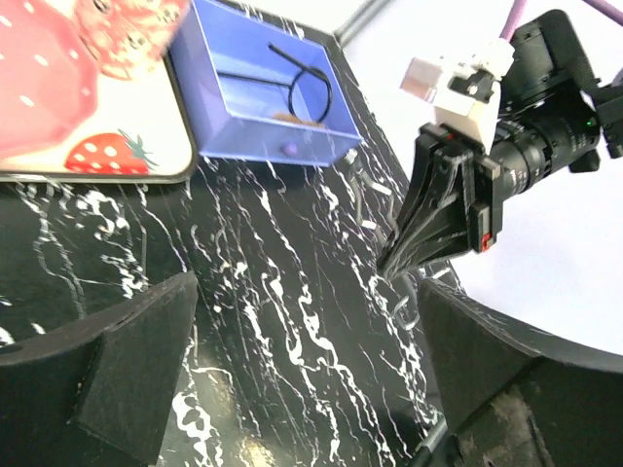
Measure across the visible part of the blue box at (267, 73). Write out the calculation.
Actual span ~ 18.5 cm
Edges: (260, 160), (272, 25)
Span in pixels = sqrt((272 - 260)**2 + (160 - 25)**2) = 136 px
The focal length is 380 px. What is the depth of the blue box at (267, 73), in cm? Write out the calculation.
Distance = focal length * actual span / span in pixels = 380 * 18.5 / 136 = 51.7 cm
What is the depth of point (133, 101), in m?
0.39
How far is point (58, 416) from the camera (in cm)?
6.7
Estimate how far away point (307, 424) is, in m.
0.38
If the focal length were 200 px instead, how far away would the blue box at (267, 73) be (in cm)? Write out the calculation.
Distance = focal length * actual span / span in pixels = 200 * 18.5 / 136 = 27.2 cm
